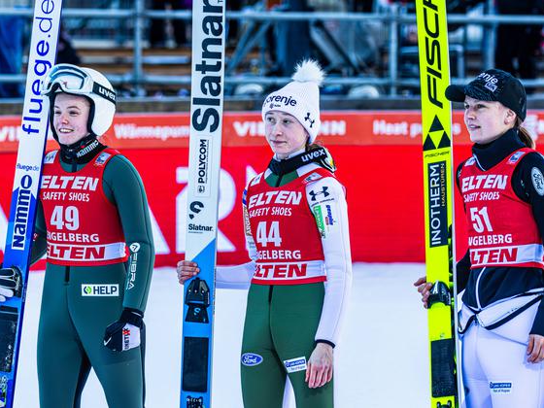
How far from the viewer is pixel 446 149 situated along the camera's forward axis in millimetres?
9067

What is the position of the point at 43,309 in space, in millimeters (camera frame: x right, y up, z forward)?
(-951, -438, 9309)

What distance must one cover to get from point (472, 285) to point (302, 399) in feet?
2.64

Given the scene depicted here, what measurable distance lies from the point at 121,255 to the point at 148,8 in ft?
60.0

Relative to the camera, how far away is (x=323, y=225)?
8.54m

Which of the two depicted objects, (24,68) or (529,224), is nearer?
(529,224)

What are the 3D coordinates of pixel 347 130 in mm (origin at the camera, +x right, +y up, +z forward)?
(655, 638, 19466)

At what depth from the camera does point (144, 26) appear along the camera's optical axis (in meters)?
27.8

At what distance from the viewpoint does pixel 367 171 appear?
19762 mm

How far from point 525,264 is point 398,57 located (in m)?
14.6

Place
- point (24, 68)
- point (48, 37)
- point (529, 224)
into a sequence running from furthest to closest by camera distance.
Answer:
point (24, 68), point (48, 37), point (529, 224)

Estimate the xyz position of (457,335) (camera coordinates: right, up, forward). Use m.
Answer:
(0.74, -0.52, 8.90)

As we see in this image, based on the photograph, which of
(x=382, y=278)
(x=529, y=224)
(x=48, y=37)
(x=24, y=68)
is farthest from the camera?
(x=24, y=68)

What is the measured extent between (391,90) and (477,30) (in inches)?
283

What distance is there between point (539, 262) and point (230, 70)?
1357 cm

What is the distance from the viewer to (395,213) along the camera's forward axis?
1985cm

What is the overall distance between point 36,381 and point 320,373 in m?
5.02

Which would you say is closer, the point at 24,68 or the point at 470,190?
the point at 470,190

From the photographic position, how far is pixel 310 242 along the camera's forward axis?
8.68 meters

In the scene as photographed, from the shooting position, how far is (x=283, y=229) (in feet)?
28.6

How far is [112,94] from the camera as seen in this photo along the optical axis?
953 centimetres

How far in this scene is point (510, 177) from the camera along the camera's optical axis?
8371mm

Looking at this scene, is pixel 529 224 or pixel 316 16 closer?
pixel 529 224
